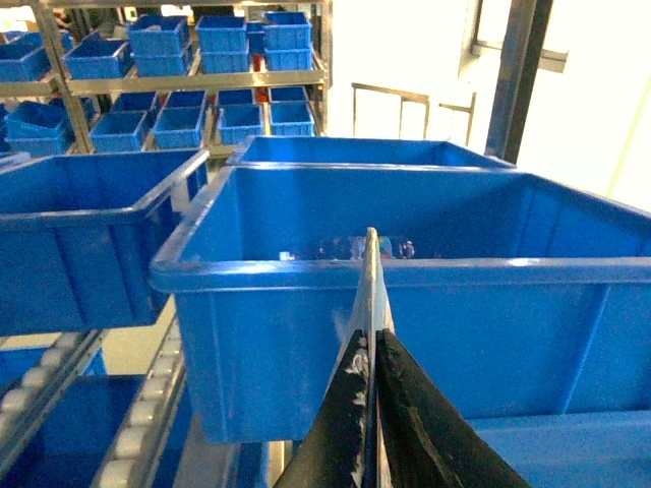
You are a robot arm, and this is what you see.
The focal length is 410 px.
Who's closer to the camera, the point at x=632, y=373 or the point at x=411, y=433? The point at x=411, y=433
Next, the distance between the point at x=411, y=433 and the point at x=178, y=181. About 65.0cm
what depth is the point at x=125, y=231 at About 50.0cm
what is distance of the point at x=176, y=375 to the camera About 48.8cm
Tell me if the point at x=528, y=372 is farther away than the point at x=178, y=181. No
